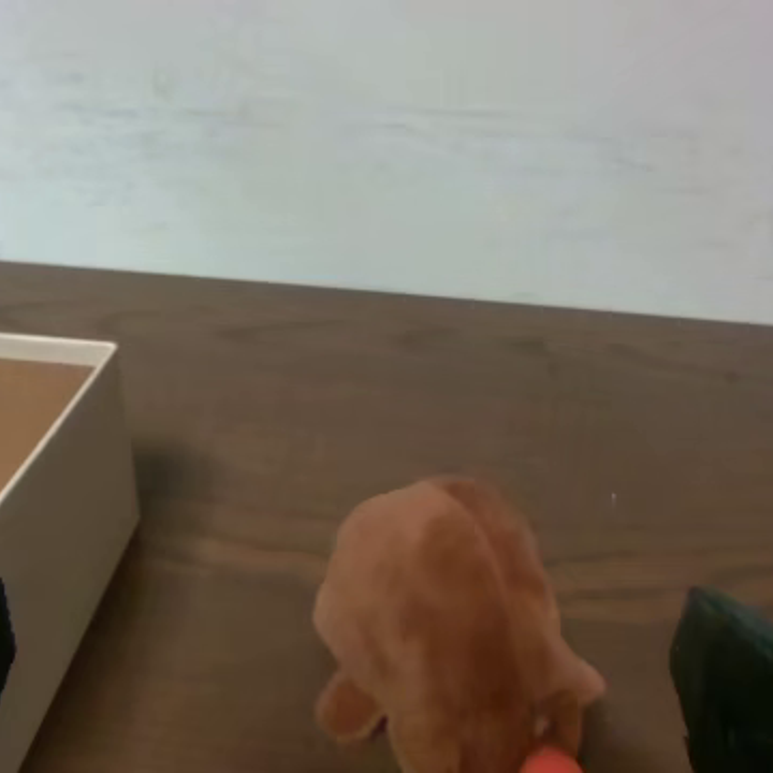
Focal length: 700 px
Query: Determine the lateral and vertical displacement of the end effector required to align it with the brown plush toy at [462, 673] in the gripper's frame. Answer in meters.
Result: right 0.040 m / down 0.099 m
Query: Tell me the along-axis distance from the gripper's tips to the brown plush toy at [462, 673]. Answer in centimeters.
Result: 8.6 cm
